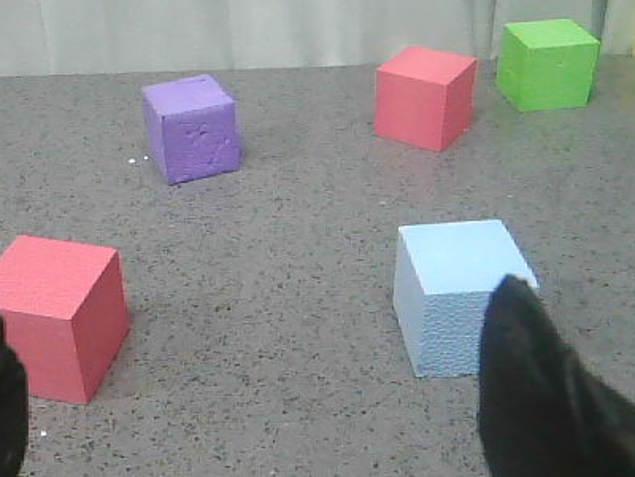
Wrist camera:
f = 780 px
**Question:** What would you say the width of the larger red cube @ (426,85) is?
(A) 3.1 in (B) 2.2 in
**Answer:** A

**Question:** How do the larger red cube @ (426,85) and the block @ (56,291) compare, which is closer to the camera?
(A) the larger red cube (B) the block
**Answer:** B

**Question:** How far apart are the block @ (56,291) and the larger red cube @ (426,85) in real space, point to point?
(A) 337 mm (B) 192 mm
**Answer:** A

